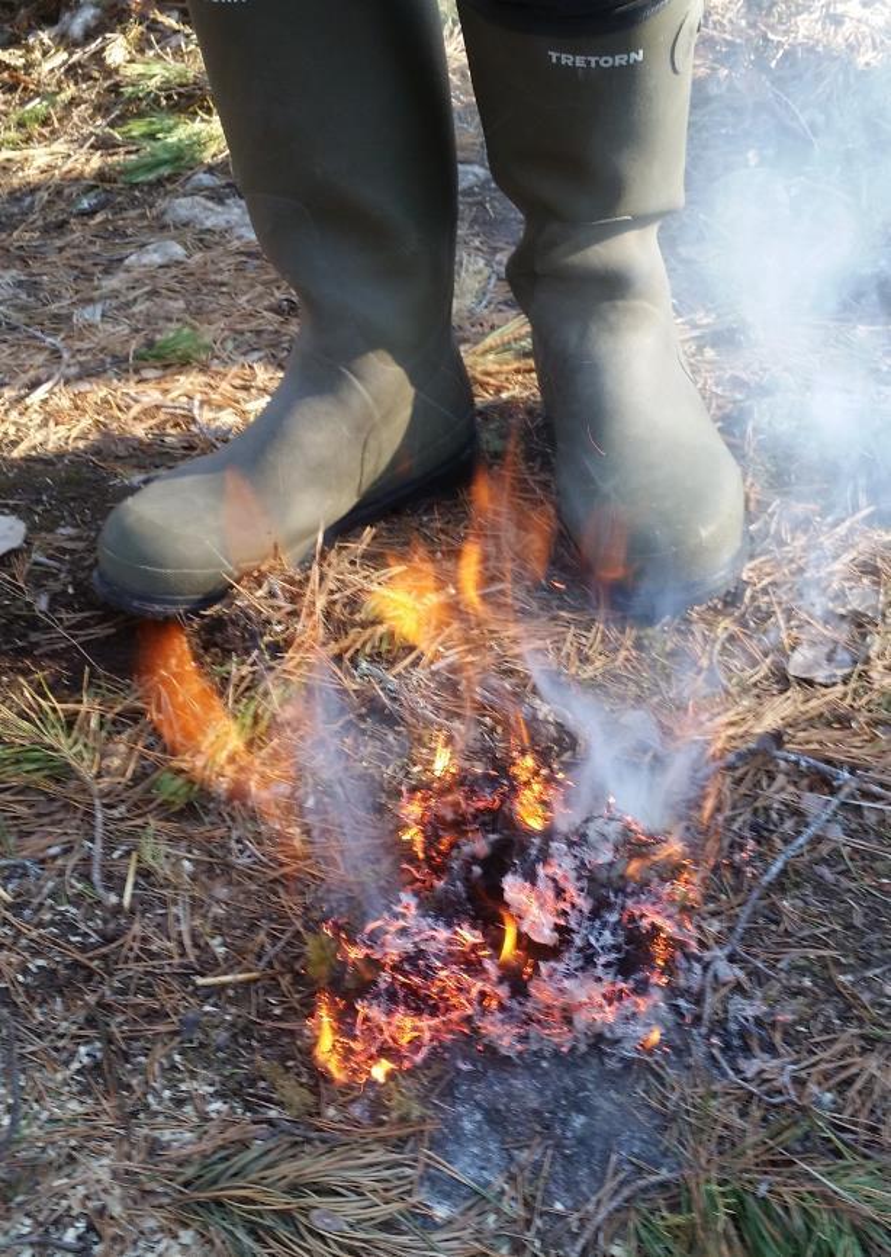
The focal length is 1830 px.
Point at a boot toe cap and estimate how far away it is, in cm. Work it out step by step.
Position in the image: (160, 556)
Edges: (102, 530), (227, 588)
Size in pixels = √((227 - 102)² + (588 - 530)²) = 138 px
True size ≈ 9.2 cm
Depth = focal length × true size / size in pixels = 1830 × 9.2 / 138 = 122.0 cm
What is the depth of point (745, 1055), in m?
0.992
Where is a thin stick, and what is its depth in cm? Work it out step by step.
Position in the image: (764, 886)
Edges: (703, 1028), (851, 778)
Size in pixels = √((851 - 703)² + (1028 - 778)²) = 291 px
True size ≈ 17.0 cm
Depth = focal length × true size / size in pixels = 1830 × 17.0 / 291 = 106.9 cm
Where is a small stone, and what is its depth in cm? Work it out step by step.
Position in the image: (211, 215)
Edges: (166, 208), (250, 222)
Size in pixels = √((250 - 166)² + (222 - 208)²) = 85 px
True size ≈ 8.3 cm
Depth = focal length × true size / size in pixels = 1830 × 8.3 / 85 = 178.7 cm
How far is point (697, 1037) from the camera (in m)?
1.000
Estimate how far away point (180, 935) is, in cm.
104.9
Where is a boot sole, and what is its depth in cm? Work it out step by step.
Position in the image: (338, 529)
Edges: (118, 610), (475, 465)
Size in pixels = √((475 - 118)² + (610 - 465)²) = 385 px
True size ≈ 27.9 cm
Depth = focal length × true size / size in pixels = 1830 × 27.9 / 385 = 132.6 cm
